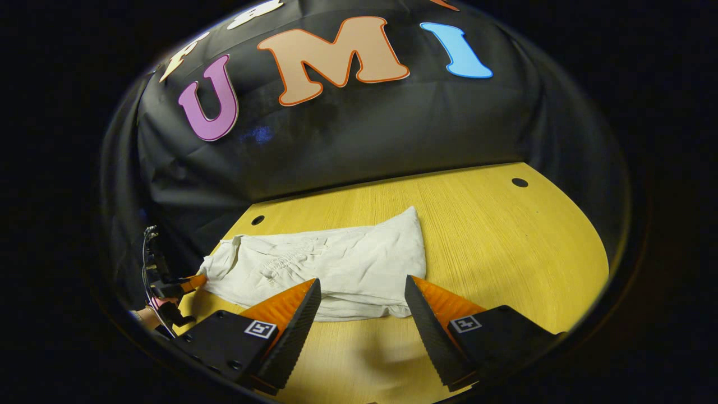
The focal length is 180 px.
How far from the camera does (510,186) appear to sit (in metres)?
0.381

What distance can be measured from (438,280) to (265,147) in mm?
577

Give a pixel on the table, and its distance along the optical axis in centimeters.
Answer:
[505, 241], 25.7 centimeters

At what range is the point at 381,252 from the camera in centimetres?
26.8

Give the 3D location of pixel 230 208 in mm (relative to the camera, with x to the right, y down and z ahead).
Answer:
(-531, 8, 608)

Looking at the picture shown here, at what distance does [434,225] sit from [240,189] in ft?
2.128

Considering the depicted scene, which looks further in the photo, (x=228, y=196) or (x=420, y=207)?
(x=228, y=196)

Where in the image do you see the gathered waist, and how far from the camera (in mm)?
(286,260), 321 mm

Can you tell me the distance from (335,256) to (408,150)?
0.376m

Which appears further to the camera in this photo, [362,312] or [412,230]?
[412,230]

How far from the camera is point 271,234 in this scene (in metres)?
0.469

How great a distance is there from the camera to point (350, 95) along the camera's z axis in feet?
1.262

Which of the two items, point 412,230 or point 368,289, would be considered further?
point 412,230

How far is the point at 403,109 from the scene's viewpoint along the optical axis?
1.321ft

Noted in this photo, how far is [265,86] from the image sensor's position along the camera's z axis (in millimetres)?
335

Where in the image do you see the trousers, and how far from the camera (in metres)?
(348, 264), 0.270 metres

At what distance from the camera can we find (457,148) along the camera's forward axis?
1.488 feet

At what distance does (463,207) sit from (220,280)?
25.36 inches

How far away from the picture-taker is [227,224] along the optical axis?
2.037 feet

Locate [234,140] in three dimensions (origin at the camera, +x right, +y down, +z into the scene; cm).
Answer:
(-39.4, -23.7, 43.2)
